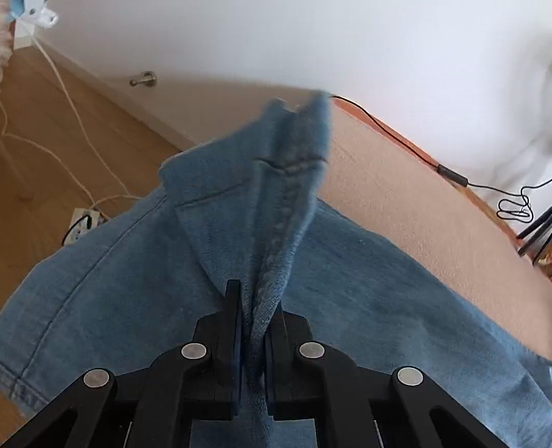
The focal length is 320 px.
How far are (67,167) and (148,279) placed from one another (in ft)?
2.162

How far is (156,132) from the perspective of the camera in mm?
853

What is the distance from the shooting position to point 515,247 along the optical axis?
49.3 cm

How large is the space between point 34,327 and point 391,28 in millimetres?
663

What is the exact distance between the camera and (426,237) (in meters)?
0.335

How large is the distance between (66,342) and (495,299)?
427mm

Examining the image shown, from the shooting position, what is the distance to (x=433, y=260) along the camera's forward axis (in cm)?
30.8

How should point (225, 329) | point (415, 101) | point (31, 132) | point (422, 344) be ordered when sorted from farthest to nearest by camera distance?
point (31, 132)
point (415, 101)
point (422, 344)
point (225, 329)

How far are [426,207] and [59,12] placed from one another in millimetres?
1324

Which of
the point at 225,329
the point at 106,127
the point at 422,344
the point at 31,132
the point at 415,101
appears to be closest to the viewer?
the point at 225,329

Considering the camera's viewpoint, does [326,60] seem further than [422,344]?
Yes

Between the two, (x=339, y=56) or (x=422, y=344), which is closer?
(x=422, y=344)

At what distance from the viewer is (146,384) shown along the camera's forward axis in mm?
63

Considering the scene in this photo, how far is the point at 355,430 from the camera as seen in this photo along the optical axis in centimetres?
5.2

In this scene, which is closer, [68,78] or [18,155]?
[18,155]

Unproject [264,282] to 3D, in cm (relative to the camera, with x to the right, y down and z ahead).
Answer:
(-0.4, 2.1, 11.0)

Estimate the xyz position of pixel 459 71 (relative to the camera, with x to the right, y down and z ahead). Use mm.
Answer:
(359, -283, 478)

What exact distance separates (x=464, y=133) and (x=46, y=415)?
0.691 meters

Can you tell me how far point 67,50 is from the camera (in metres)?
0.847

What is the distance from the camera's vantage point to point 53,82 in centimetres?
80.1

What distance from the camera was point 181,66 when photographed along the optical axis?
0.718 m

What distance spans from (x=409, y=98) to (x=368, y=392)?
614mm

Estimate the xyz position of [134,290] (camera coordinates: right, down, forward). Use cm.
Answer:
(-6.8, 3.3, 14.1)
